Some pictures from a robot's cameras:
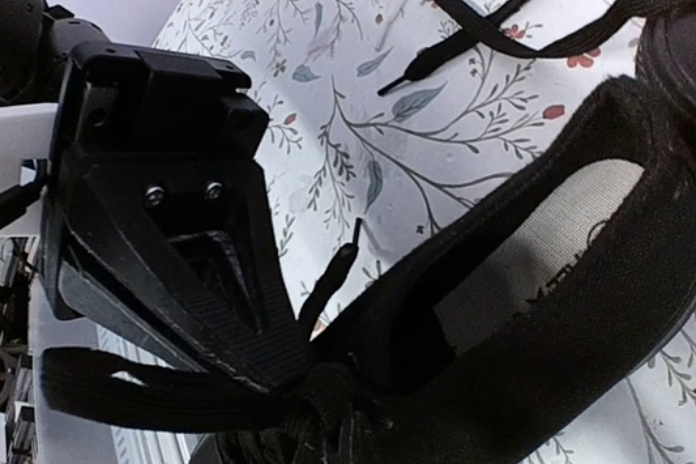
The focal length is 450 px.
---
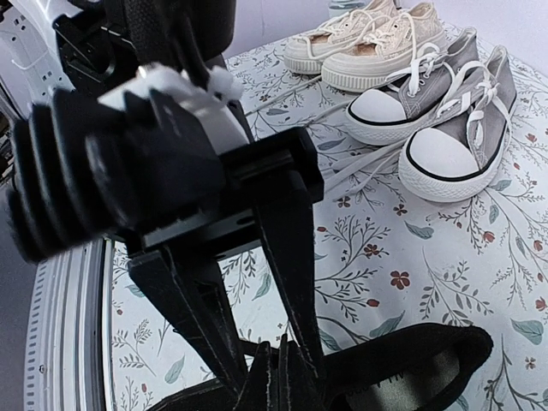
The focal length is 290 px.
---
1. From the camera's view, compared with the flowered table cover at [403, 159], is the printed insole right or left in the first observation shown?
Right
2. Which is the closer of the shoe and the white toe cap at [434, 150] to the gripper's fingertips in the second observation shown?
The white toe cap
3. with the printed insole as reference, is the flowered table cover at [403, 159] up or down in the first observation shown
Up
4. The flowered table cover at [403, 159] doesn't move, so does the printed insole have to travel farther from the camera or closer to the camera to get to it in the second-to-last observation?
Farther
